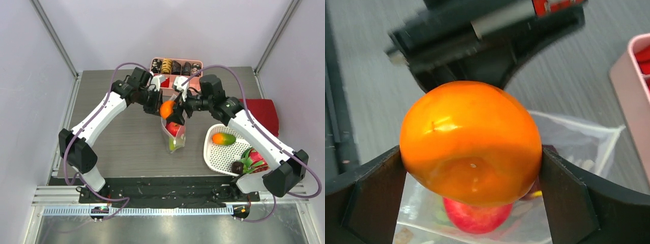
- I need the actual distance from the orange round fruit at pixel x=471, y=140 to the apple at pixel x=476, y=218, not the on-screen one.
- 0.141 m.
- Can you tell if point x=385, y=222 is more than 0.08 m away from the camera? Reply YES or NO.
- YES.
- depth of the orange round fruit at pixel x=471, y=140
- 0.110 m.
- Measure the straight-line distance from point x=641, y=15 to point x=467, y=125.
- 0.549 m.
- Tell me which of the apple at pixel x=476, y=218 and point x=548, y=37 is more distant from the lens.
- The apple at pixel x=476, y=218.
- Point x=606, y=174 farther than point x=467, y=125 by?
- 0.295 m.
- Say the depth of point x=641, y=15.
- 0.494 m.
